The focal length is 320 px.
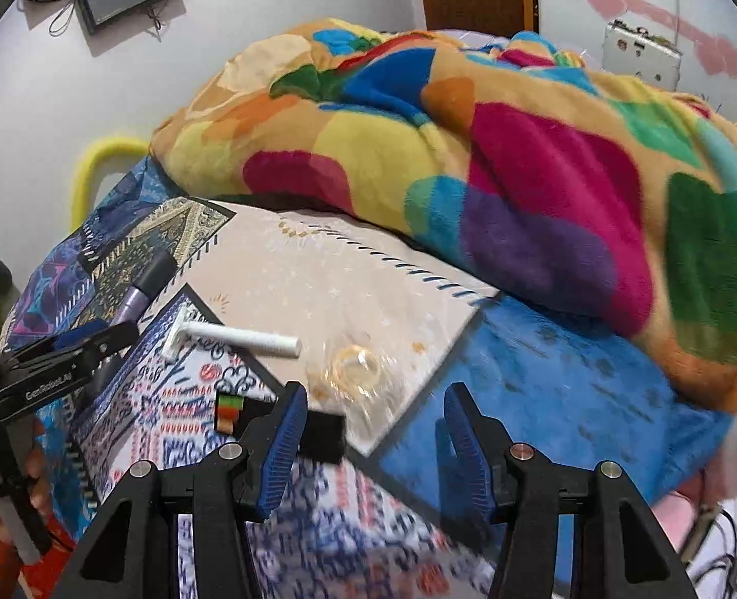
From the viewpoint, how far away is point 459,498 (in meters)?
0.11

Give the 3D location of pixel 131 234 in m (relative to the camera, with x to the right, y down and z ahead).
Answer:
(-0.306, -0.088, 0.319)

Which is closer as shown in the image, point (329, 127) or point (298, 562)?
point (298, 562)

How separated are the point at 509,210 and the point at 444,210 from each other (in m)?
0.05

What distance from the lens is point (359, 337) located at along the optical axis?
6.57 inches

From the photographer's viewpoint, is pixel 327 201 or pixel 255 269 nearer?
pixel 255 269

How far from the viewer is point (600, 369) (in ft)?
0.42

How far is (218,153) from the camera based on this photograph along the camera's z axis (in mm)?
316

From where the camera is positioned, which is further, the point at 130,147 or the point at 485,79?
the point at 130,147

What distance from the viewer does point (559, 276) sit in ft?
0.56

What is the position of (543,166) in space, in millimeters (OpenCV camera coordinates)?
(115, -89, 173)

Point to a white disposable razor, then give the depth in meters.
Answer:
[233, 337], 0.170 meters

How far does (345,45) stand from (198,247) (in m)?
0.49

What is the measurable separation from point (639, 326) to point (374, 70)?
35.6 centimetres

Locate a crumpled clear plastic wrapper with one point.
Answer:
(353, 371)

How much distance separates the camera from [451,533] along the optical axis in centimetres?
10.3

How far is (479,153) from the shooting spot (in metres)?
0.20

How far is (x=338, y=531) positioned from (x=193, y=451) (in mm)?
94

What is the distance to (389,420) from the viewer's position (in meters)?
0.14
